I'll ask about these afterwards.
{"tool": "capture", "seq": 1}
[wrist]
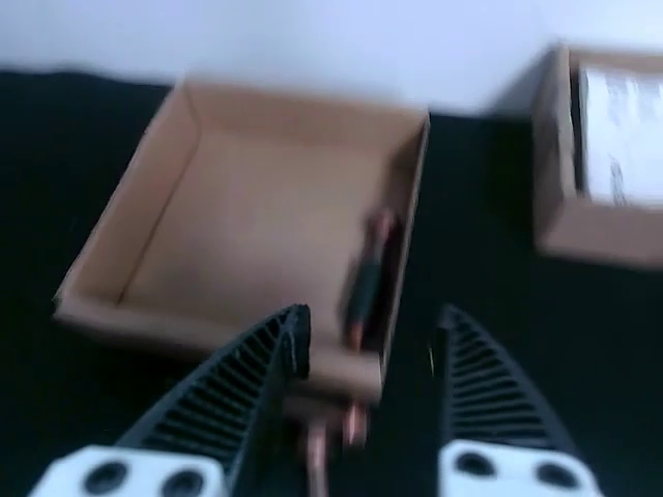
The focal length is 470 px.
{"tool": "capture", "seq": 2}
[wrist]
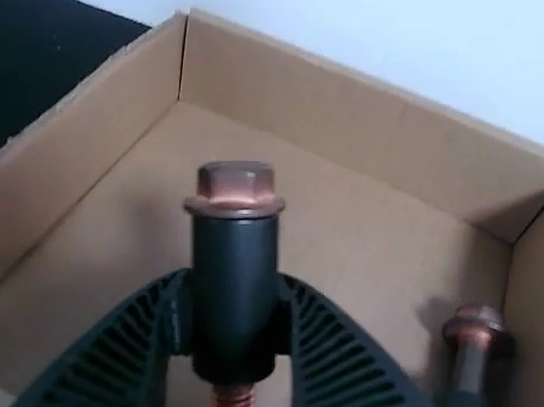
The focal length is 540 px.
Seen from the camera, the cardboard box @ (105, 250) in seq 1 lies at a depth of 0.24 m.
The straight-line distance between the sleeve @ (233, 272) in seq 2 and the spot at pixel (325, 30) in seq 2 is 0.16 m.
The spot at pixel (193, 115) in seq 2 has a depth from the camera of 0.23 m.
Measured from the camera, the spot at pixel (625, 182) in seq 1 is 0.23 m away.
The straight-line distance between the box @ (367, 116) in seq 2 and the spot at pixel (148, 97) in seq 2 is 0.08 m.
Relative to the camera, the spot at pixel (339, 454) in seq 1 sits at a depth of 0.22 m.
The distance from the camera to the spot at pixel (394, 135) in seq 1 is 0.28 m.
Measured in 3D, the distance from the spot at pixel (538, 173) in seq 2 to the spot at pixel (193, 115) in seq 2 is 0.13 m.
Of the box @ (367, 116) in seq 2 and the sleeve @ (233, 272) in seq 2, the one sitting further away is the box.
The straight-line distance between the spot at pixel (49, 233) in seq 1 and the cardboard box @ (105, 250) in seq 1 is 0.07 m.
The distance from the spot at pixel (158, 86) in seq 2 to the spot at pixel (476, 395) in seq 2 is 0.15 m.
